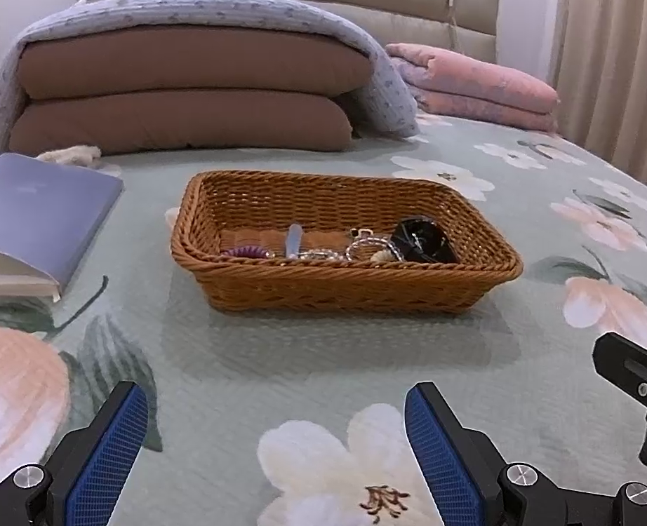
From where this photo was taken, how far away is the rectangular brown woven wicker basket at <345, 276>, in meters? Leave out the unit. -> 0.305
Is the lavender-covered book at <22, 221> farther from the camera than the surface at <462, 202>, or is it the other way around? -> surface at <462, 202>
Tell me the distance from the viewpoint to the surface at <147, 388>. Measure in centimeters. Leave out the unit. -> 26.1
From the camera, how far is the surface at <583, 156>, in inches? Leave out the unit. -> 50.2
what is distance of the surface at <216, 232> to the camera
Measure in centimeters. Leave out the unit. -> 42.6
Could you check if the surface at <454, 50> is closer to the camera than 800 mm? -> No.
